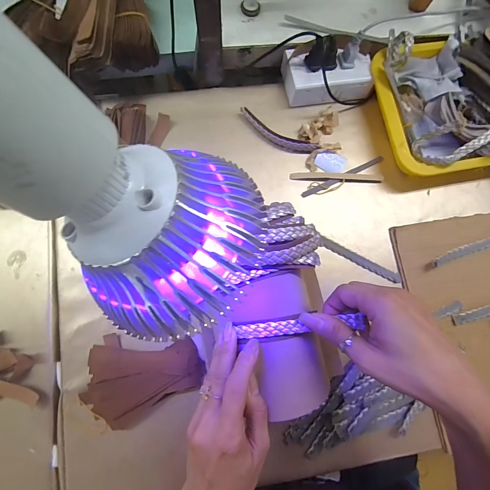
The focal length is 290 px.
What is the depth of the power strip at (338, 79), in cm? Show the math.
Opposite edges: (283, 79), (370, 70)
Real size: about 12.9 cm
Size in the image = sqrt((370 - 283)^2 + (79 - 70)^2) = 87 px
Distance = focal length * real size / size in the image = 290 * 12.9 / 87 = 43.0 cm
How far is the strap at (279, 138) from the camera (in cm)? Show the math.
Opposite edges: (240, 108), (319, 148)
Real size: about 12.6 cm
Size in the image = sqrt((319 - 240)^2 + (148 - 108)^2) = 89 px
Distance = focal length * real size / size in the image = 290 * 12.6 / 89 = 41.1 cm
